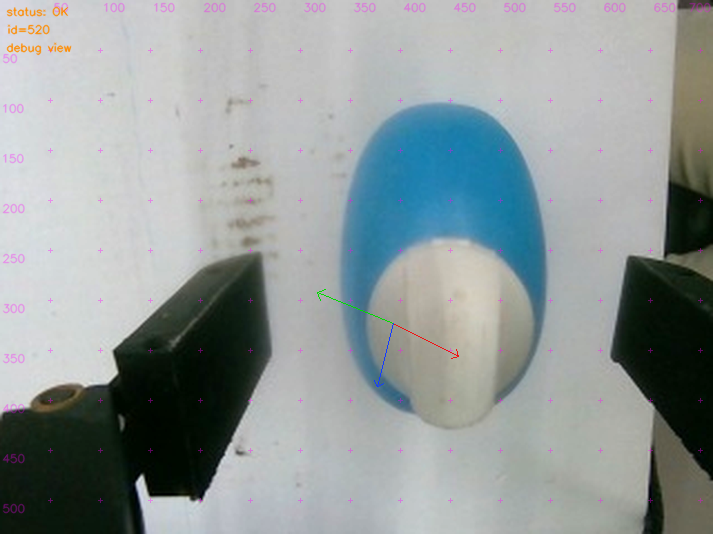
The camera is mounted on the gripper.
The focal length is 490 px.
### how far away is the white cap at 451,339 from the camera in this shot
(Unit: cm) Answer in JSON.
{"estimate_cm": 8.6}

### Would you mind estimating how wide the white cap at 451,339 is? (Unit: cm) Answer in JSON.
{"estimate_cm": 3.3}

